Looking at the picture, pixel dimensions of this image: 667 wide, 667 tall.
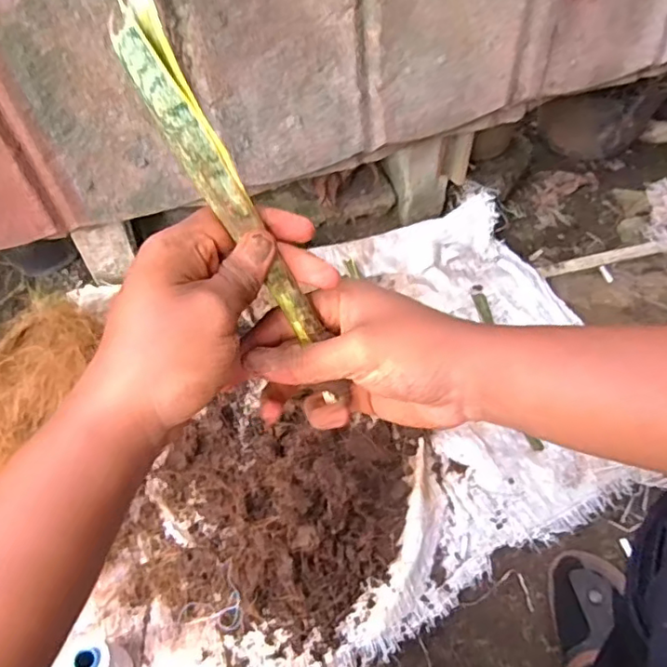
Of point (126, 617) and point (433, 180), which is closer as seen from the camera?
point (126, 617)

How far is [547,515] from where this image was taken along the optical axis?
0.75m

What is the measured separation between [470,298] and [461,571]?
41.6 centimetres

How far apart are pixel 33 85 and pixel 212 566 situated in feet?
1.87

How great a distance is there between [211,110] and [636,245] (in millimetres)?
726

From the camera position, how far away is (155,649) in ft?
2.14

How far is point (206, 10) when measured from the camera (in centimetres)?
56.5

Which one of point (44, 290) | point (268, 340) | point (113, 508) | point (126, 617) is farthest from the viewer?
point (44, 290)

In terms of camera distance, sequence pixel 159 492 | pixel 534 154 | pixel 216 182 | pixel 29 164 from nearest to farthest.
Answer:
pixel 216 182
pixel 29 164
pixel 159 492
pixel 534 154

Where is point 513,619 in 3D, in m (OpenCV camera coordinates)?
(0.210, 0.336, 0.679)

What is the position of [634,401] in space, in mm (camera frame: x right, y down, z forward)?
(136, 31, 271)

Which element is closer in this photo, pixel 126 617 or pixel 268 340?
pixel 268 340

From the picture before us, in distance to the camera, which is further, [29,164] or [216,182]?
[29,164]

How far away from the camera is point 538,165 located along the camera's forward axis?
109.4 centimetres

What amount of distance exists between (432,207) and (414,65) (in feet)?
1.01

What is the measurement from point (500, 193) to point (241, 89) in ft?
1.78

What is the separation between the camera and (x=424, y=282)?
93.8cm

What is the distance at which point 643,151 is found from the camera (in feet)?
3.58

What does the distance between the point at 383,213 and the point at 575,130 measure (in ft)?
1.21

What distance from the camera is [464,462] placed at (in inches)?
31.24

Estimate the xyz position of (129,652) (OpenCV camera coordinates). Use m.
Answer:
(-0.241, 0.377, 0.647)

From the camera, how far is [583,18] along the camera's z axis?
72.4cm

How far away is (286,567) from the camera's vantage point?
2.259 feet
